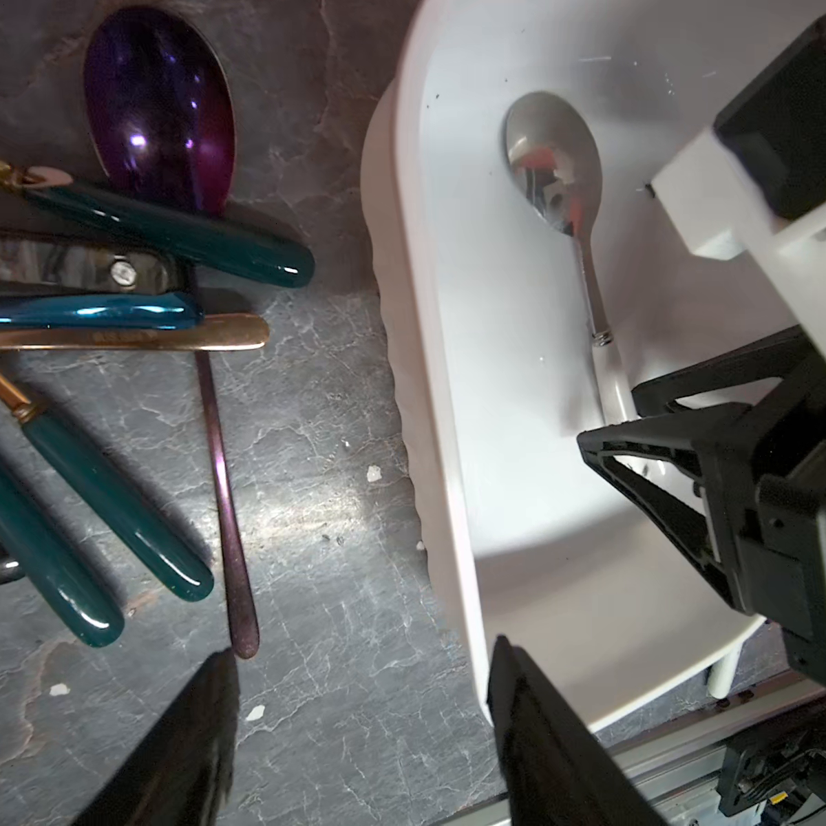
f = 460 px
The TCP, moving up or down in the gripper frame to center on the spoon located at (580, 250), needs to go 6 cm up.
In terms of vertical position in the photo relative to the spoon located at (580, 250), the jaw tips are further down.
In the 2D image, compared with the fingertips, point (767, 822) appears lower.
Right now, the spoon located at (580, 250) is 18 cm from the gripper tips.
